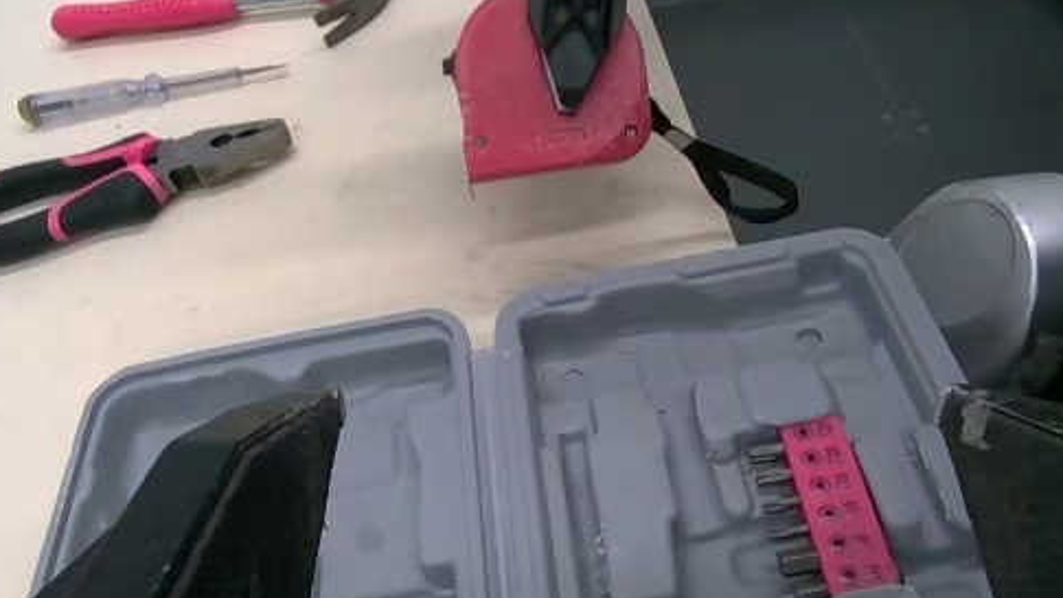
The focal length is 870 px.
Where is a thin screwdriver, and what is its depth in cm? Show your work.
Position in the image: (115, 97)
Opposite edges: (21, 113), (284, 68)
Size in the image = √((284 − 21)² + (113 − 68)²) = 267 px
Real size ≈ 12.5 cm
Distance from the camera = focal length × real size ÷ size in the image = 870 × 12.5 ÷ 267 = 40.7 cm
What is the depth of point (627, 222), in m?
0.300
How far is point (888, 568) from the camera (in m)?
0.195
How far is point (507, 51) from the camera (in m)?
0.248
